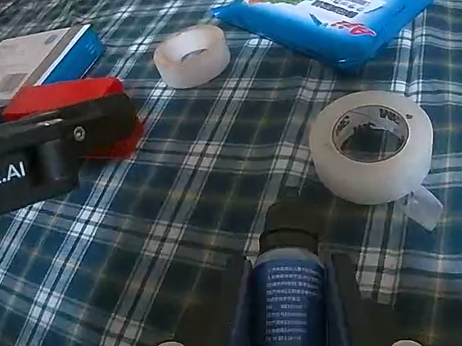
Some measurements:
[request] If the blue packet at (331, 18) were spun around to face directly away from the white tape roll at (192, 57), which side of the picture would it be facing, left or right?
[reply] right
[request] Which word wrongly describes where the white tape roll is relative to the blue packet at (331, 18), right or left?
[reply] right
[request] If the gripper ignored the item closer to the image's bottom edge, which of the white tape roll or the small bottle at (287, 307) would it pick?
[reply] the white tape roll
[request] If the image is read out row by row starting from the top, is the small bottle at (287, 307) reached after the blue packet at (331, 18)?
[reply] yes
